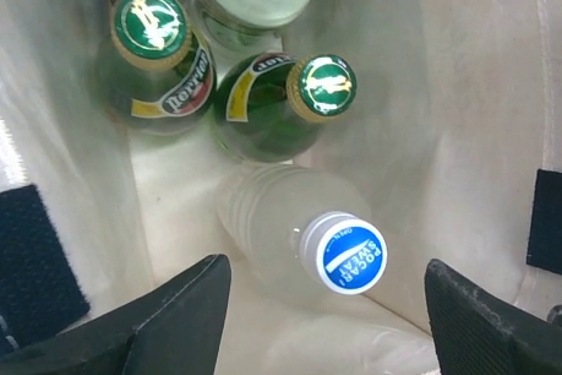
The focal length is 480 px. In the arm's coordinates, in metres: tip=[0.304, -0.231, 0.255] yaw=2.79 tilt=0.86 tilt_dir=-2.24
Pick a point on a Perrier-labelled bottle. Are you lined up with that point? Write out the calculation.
Perrier-labelled bottle: at (276, 101)
Spot straight below the gripper: (266, 235)
Error right in the image ≈ 0.007 m
Error up in the image ≈ 0.064 m
Image right, in the arm's axes = (cos(yaw), sin(yaw)) = (cos(2.79), sin(2.79)) = (-0.939, 0.344)
Image up, in the arm's axes = (-sin(yaw), cos(yaw)) = (-0.344, -0.939)
Move = error right · image right + error up · image up = 0.007 · (-0.939, 0.344) + 0.064 · (-0.344, -0.939) = (-0.029, -0.058) m
Goal = tip + move = (0.304, -0.231) + (-0.029, -0.058) = (0.275, -0.289) m
Length of the move = √((-0.029)² + (-0.058)²) = 0.065 m
Lined up (within 0.02 m)? 0.065 ≥ 0.02, so no
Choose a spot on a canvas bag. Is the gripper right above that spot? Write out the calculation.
Canvas bag: at (465, 17)
Spot straight below the gripper: (266, 235)
Error right in the image ≈ 0.076 m
Error up in the image ≈ 0.095 m
Image right, in the arm's axes = (cos(yaw), sin(yaw)) = (cos(2.79), sin(2.79)) = (-0.939, 0.344)
Image up, in the arm's axes = (-sin(yaw), cos(yaw)) = (-0.344, -0.939)
Move = error right · image right + error up · image up = 0.076 · (-0.939, 0.344) + 0.095 · (-0.344, -0.939) = (-0.104, -0.063) m
Goal = tip + move = (0.304, -0.231) + (-0.104, -0.063) = (0.200, -0.294) m
Length of the move = √((-0.104)² + (-0.063)²) = 0.122 m
Lined up (within 0.02 m)? 0.122 ≥ 0.02, so no
